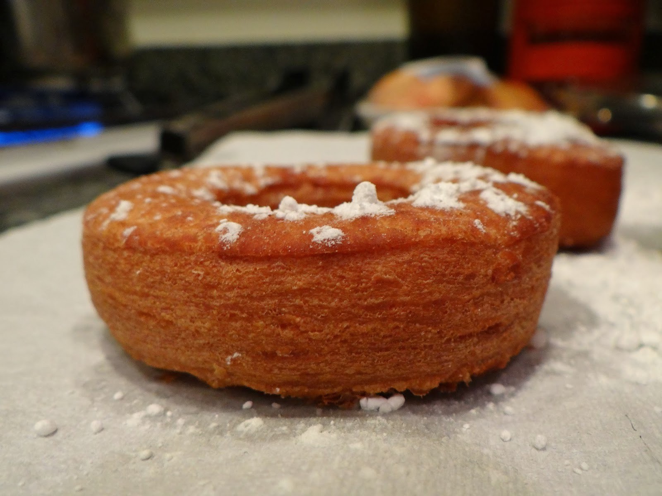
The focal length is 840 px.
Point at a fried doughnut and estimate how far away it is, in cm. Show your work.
Pixel: (324, 273)
Edge pixels: (86, 276), (549, 273)
Size in pixels = sqrt((549 - 86)^2 + (276 - 273)^2) = 463 px
Real size ≈ 8.3 cm
Distance = focal length * real size / size in pixels = 840 * 8.3 / 463 = 15.1 cm
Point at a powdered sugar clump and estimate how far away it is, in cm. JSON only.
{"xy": [363, 203], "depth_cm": 15.2}
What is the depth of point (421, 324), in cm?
14.8
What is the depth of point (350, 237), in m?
0.14
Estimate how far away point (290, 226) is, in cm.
14.7
